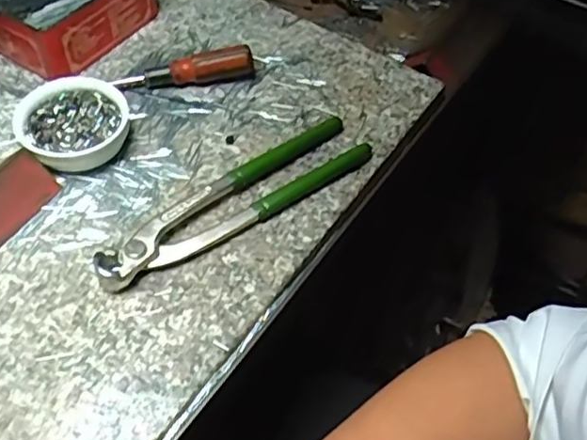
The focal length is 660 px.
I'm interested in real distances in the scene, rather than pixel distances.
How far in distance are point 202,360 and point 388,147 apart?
0.677ft

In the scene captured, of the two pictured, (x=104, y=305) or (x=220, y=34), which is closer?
(x=104, y=305)

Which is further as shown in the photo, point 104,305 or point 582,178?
point 582,178

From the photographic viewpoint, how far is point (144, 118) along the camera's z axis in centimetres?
48.1

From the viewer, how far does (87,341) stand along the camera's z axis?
370mm

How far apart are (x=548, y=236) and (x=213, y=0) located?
2.933 feet

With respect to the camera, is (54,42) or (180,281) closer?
(180,281)

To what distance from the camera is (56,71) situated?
490 mm

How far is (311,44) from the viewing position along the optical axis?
0.539 metres

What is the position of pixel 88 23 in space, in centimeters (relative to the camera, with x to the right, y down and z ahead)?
(-15.6, -15.0, 50.1)

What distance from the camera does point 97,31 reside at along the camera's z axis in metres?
0.508

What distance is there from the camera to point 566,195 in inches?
45.97

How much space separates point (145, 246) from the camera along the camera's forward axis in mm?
393

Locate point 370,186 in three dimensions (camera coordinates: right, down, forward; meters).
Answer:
(0.054, -0.024, 0.462)

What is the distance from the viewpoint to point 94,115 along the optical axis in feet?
1.503

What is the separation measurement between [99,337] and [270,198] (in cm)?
13.5

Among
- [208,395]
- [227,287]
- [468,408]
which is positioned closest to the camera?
[468,408]

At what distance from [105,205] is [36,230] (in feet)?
0.149

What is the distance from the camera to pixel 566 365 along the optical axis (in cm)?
31.6

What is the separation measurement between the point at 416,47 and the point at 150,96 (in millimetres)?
241

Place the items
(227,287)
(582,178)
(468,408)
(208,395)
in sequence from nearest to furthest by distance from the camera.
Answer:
1. (468,408)
2. (208,395)
3. (227,287)
4. (582,178)

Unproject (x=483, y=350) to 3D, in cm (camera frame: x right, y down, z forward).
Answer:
(9.9, 6.8, 34.1)

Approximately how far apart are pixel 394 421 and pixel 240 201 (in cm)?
18.8
